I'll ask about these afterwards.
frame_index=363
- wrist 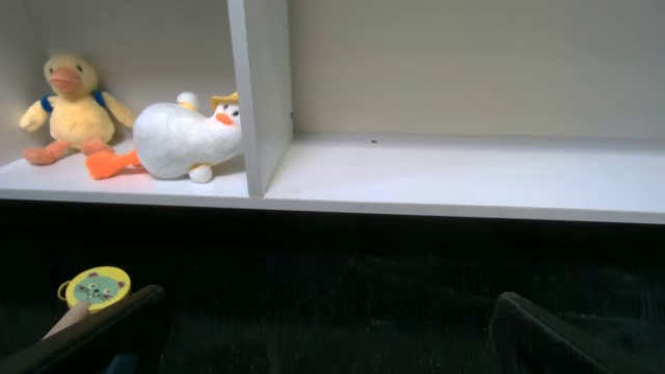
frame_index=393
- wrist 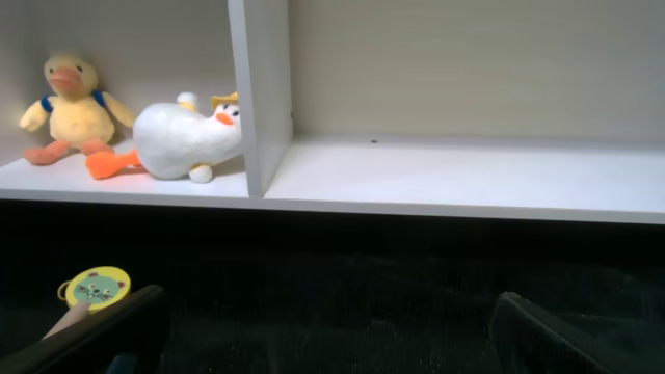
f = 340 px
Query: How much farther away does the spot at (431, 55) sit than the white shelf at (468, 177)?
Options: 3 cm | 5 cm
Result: 5 cm
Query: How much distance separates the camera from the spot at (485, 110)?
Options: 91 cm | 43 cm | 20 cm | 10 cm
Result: 43 cm
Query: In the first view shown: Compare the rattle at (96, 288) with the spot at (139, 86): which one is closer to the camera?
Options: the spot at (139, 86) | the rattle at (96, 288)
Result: the rattle at (96, 288)
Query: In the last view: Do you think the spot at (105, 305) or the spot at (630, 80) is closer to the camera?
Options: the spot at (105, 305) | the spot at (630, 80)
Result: the spot at (105, 305)
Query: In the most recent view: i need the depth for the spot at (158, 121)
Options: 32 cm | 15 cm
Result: 32 cm
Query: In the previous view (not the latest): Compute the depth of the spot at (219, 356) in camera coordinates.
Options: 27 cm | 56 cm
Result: 27 cm
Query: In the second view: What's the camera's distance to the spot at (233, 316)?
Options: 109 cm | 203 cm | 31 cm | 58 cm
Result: 31 cm
